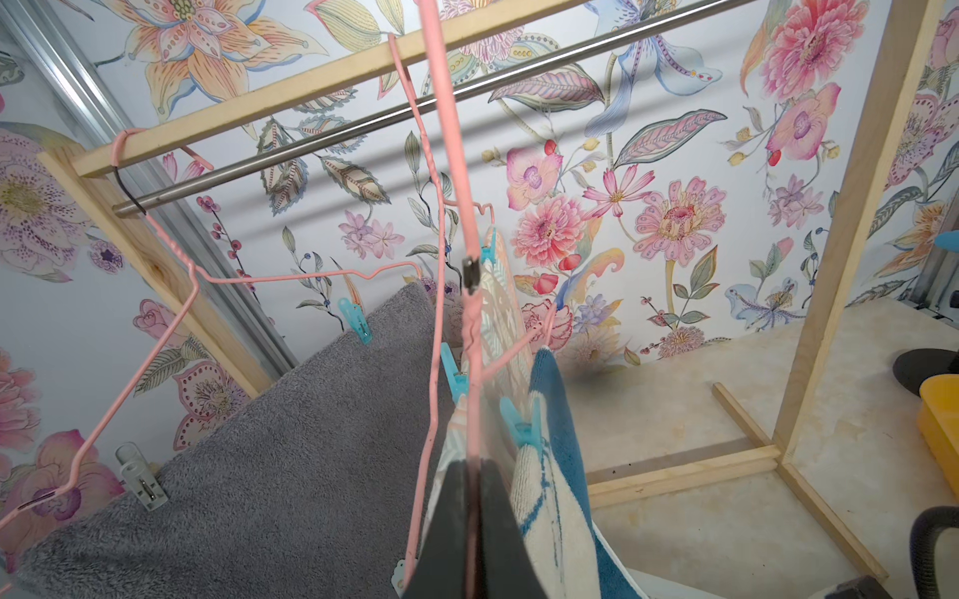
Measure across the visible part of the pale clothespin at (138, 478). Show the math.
Physical size: about 5.7 cm
Edges: (119, 446), (156, 507)
Apparent size = sqrt((156 - 119)^2 + (507 - 446)^2) = 71 px
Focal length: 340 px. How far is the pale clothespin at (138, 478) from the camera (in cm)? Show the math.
Depth = focal length * physical size / apparent size = 340 * 5.7 / 71 = 27.3 cm
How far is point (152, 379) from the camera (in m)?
0.400
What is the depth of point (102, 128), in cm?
40.1
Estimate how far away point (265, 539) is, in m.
0.355
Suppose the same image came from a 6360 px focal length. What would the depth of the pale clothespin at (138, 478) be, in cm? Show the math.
Depth = focal length * physical size / apparent size = 6360 * 5.7 / 71 = 510.6 cm
